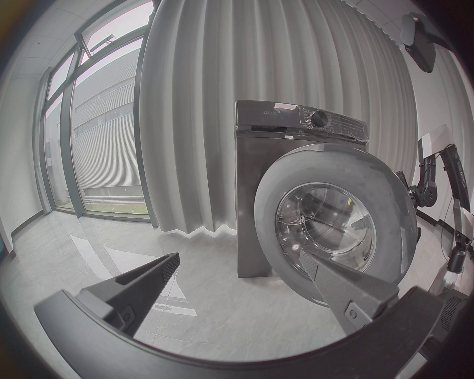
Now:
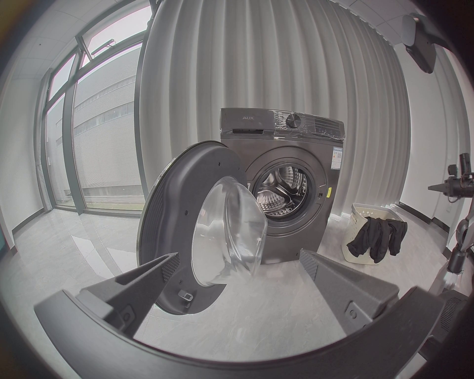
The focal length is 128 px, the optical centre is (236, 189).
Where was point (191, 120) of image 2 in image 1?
[197, 117]
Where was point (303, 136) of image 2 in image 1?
[329, 136]
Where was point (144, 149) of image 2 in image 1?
[145, 149]
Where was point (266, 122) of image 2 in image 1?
[290, 119]
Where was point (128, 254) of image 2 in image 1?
[130, 262]
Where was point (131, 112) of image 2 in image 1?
[132, 112]
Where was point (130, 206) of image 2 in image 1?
[131, 207]
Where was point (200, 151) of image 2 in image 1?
moved
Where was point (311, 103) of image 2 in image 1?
[325, 102]
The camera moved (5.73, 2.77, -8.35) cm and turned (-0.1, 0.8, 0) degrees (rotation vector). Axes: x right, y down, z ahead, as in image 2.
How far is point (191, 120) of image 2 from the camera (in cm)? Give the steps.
Same point in image 1: (197, 117)
Lens distortion: too large to triangulate
Depth ≈ 83.0 cm
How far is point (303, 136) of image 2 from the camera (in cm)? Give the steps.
Same point in image 1: (329, 136)
Lens distortion: too large to triangulate
Depth ≈ 48.1 cm
